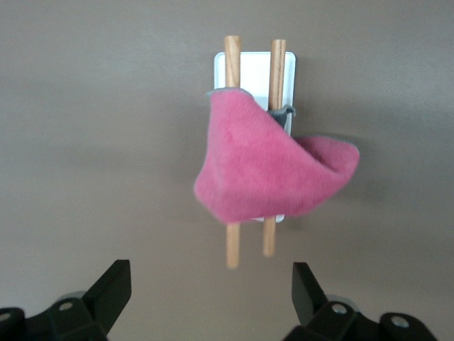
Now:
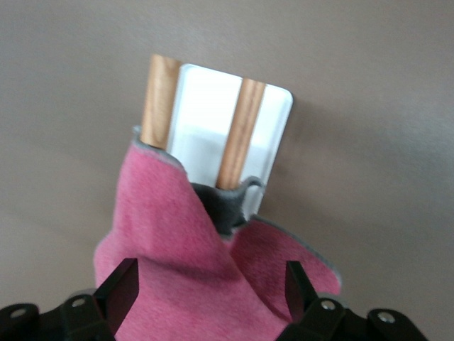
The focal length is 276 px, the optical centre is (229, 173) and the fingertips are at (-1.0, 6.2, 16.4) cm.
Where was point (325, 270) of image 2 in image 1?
[347, 145]
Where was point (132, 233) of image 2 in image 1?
[233, 140]
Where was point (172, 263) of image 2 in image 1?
[262, 148]
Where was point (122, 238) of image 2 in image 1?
[227, 147]
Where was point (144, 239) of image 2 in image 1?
[243, 140]
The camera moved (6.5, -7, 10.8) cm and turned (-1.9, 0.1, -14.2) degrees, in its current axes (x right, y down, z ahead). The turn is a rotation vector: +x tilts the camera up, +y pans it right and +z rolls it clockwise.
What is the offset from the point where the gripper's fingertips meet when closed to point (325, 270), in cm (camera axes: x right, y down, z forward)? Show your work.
Match in image 1: (347, 145)
Lens distortion: small
With the camera's turn undone = (347, 145) rotated by (1.9, -0.1, 14.2) degrees = (351, 166)
Parallax in y = 166 - 270 = -104 px
Pixels from centre = 166 - 173 = -7 px
Depth = (focal length * move down - pixels from centre * move ahead) / parallax = (276 * (-7) - (-7) * 10.8) / (-104) = (-1932 - (-75.6)) / (-104) = -1856.4 / (-104) = 17.9 cm
Right of the camera = (x - centre x) * depth / focal length = (325 - 229) * 17.9 / 276 = 6.2 cm
Down from the camera = (y - centre y) * depth / focal length = (270 - 173) * 17.9 / 276 = 6.3 cm
From the fingertips = (right, down, depth) - fingertips = (6.2, 6.3, 17.9) - (-1.0, 6.2, 16.4) = (7.2, 0.1, 1.5) cm
Is that point where the fingertips would close? no
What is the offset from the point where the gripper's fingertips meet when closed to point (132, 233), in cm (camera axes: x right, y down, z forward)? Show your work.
Match in image 1: (233, 140)
Lens distortion: small
With the camera's turn undone = (233, 140) rotated by (1.9, -0.1, 14.2) degrees = (242, 133)
Parallax in x = 242 - 132 = 110 px
Pixels from centre = 242 - 229 = 13 px
Depth = (focal length * move right - pixels from centre * move ahead) / parallax = (276 * 6.5 - 13 * 10.8) / 110 = (1794 - 140.4) / 110 = 1653.6 / 110 = 15.0 cm
Right of the camera = (x - centre x) * depth / focal length = (132 - 229) * 15.0 / 276 = -5.3 cm
Down from the camera = (y - centre y) * depth / focal length = (233 - 173) * 15.0 / 276 = 3.3 cm
From the fingertips = (right, down, depth) - fingertips = (-5.3, 3.3, 15.0) - (-1.0, 6.2, 16.4) = (-4.3, -2.9, -1.4) cm
Is that point where the fingertips would close? no
